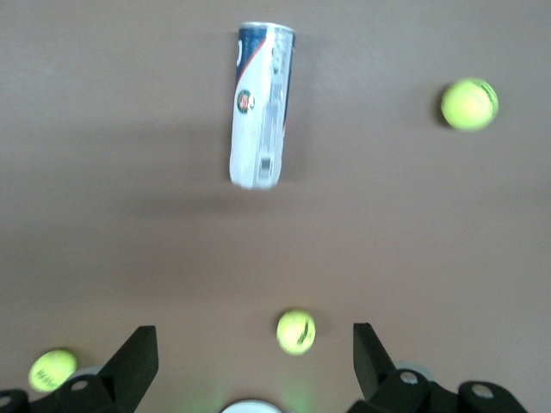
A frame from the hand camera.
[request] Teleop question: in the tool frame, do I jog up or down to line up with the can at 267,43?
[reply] up
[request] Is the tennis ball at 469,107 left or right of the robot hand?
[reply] right
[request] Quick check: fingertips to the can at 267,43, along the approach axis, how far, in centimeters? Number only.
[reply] 27.2
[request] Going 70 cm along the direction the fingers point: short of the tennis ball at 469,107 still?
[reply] no
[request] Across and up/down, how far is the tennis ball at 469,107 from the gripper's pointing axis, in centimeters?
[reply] right by 27.3, up by 16.2
